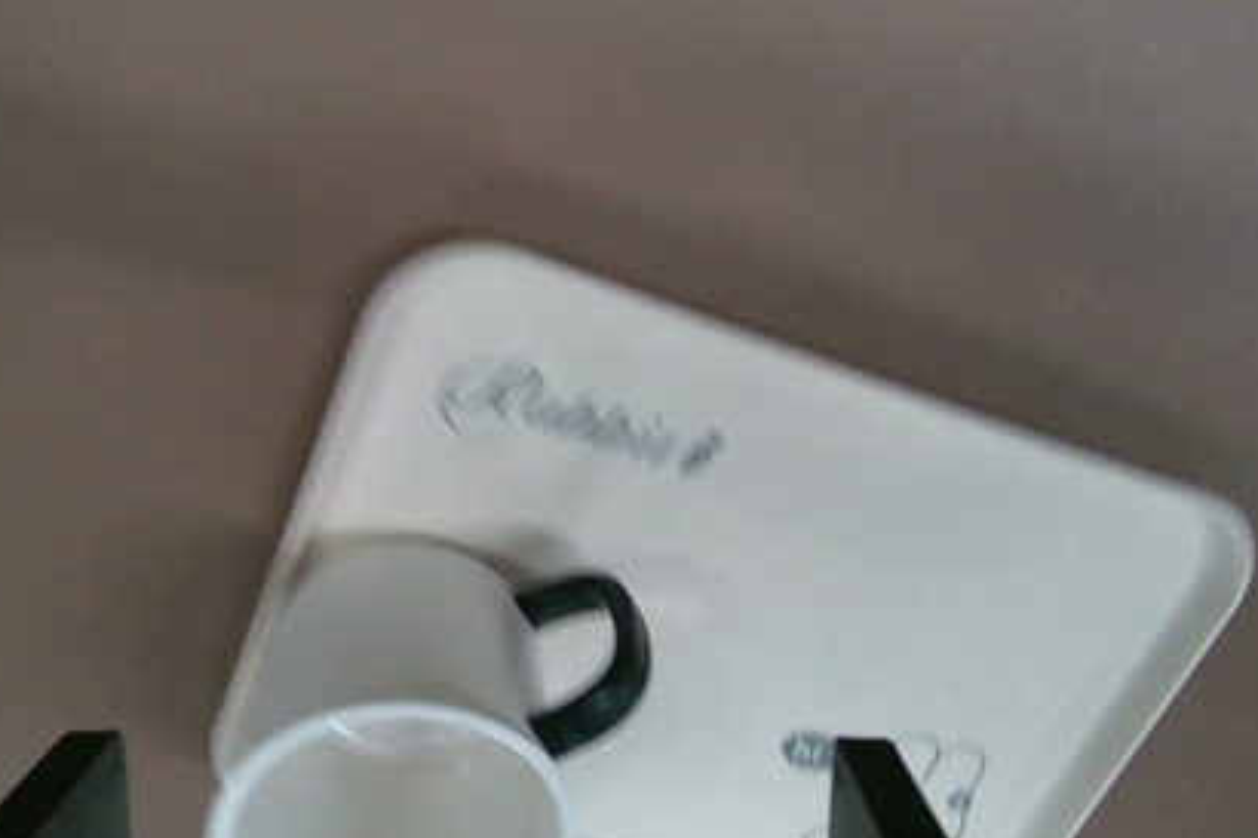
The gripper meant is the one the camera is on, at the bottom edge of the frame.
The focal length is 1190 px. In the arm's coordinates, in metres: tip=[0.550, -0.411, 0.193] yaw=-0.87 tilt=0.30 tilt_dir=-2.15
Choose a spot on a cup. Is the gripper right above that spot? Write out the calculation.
Cup: pixel (391, 836)
Where the gripper would land: (456, 324)
Gap right in the picture ≈ -0.026 m
Gap up in the picture ≈ -0.149 m
Picture right, in the arm's axes = (cos(yaw), sin(yaw)) = (cos(-0.87), sin(-0.87)) = (0.645, -0.764)
Picture up, in the arm's axes = (-sin(yaw), cos(yaw)) = (0.764, 0.645)
Move = gap right * picture right + gap up * picture up = -0.026 * (0.645, -0.764) + (-0.149) * (0.764, 0.645) = (-0.131, -0.076) m
Goal = tip + move = (0.550, -0.411) + (-0.131, -0.076) = (0.419, -0.487) m
Length of the move = sqrt((-0.131)^2 + (-0.076)^2) = 0.151 m
Lined up (within 0.02 m)? 0.151 >= 0.02, so no
